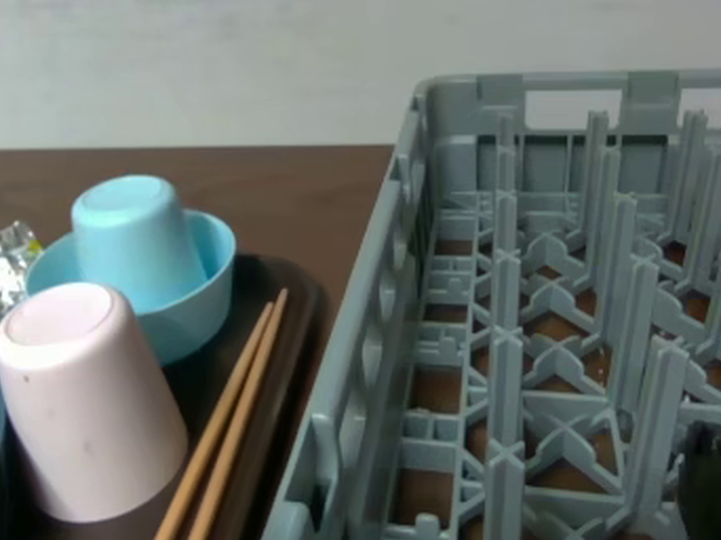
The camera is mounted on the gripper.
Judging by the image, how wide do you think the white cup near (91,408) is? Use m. 0.06 meters
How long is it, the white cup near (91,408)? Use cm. 10 centimeters
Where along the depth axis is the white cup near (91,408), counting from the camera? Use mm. 269 millimeters
